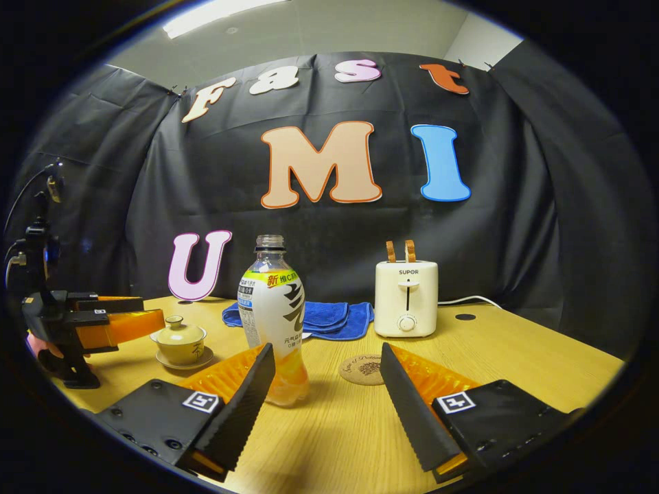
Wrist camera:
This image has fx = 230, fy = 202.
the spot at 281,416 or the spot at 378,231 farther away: spot at 378,231
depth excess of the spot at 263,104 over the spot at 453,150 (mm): 109
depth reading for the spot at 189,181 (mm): 629
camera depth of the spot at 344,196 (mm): 558
